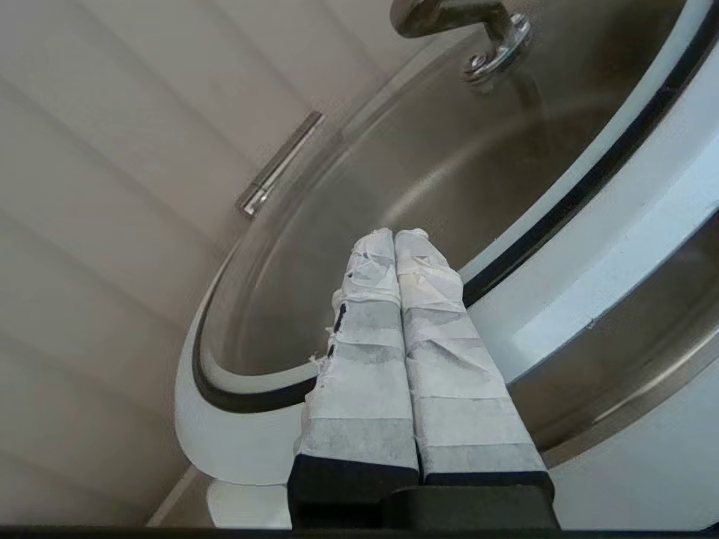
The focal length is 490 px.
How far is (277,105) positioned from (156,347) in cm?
24.3

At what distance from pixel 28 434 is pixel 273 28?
1.283 ft

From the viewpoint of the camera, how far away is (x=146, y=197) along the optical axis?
1.317ft

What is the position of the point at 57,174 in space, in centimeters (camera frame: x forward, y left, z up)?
(35.8, 22.3, 7.1)

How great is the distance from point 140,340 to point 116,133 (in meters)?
0.174

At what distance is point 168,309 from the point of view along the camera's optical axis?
431mm

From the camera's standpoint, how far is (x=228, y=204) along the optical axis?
44.4cm

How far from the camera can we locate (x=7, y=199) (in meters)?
0.344

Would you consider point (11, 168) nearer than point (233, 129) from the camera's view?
Yes

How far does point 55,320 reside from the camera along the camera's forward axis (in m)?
0.381

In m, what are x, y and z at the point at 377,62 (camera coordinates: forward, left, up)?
(0.480, -0.018, 0.202)

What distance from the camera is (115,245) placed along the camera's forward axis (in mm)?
397

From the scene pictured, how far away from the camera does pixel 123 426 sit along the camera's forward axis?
0.424 m

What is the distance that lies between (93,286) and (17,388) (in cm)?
9.6

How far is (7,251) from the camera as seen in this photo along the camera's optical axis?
1.151 feet

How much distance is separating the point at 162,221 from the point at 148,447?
8.07 inches

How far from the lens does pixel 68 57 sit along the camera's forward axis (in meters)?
0.343

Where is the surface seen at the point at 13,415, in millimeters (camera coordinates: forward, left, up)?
(376, 271, -114)

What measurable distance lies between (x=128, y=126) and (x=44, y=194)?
79 millimetres
